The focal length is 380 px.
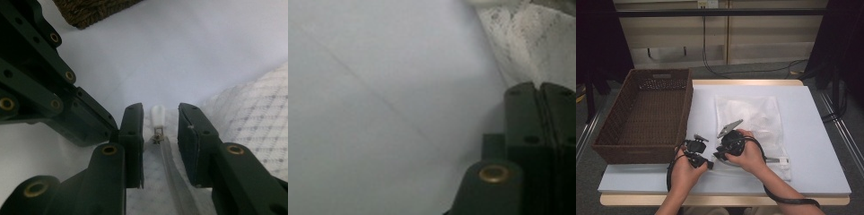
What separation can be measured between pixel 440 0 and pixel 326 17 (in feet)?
0.106

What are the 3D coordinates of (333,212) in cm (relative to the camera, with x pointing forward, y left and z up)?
(10.6, 2.5, -2.7)

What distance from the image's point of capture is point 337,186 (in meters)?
0.106

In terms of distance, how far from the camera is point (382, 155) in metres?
0.108

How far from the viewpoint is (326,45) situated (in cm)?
10.7

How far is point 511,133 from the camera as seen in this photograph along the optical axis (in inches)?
2.93

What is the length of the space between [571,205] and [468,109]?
0.049m

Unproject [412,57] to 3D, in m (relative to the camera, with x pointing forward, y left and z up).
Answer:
(0.111, 0.005, 0.015)

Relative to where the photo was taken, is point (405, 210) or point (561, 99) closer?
point (561, 99)

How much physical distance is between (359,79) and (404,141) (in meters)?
0.021

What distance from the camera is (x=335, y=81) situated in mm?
107

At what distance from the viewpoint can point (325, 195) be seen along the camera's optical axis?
0.346 feet

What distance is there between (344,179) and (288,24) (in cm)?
4.4

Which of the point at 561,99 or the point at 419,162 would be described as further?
the point at 419,162

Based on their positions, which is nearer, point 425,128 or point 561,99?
point 561,99

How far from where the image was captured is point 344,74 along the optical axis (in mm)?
108

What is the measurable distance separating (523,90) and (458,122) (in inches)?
1.06

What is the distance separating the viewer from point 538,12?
10.1 cm

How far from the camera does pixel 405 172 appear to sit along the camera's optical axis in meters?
0.109

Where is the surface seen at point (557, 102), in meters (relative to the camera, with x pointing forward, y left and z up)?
(0.083, -0.029, 0.001)
